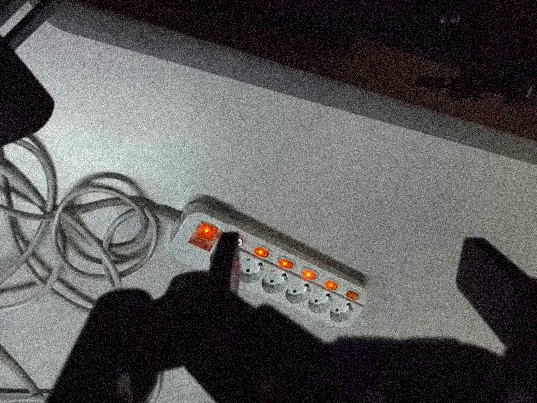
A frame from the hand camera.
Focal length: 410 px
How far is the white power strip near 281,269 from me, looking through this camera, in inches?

23.3

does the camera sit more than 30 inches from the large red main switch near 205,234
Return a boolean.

false

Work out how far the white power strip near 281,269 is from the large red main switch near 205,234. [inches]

5.0

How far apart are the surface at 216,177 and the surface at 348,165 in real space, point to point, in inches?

7.5

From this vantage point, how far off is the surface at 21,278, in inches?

21.5

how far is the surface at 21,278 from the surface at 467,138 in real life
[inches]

26.0

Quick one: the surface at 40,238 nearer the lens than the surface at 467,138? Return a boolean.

true

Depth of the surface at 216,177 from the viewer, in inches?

21.8

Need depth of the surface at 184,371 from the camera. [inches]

25.8

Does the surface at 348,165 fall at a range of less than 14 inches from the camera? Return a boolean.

false

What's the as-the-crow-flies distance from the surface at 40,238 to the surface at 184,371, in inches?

11.9

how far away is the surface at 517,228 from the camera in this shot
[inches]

27.4

